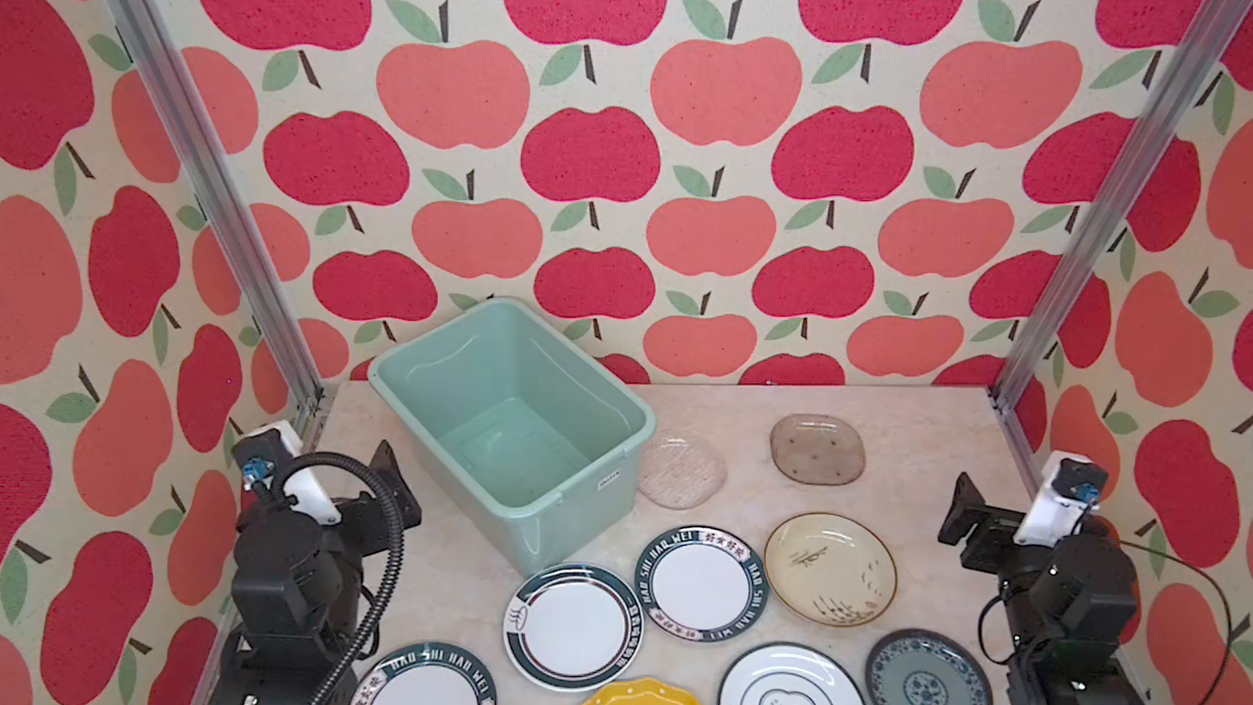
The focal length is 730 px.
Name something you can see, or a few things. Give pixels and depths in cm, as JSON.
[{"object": "beige ceramic bowl plate", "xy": [824, 568], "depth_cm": 101.4}, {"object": "blue patterned small plate", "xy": [928, 686], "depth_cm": 90.1}, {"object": "small green rim lettered plate", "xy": [696, 583], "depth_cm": 101.2}]
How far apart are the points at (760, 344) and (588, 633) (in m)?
0.57
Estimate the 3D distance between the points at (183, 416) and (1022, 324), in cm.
123.4
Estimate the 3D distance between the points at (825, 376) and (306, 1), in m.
0.90
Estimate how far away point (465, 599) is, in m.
0.98
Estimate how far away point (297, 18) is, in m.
0.84
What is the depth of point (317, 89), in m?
0.90
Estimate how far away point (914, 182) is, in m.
1.00
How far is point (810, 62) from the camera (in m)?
0.89
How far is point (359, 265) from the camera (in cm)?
109.3
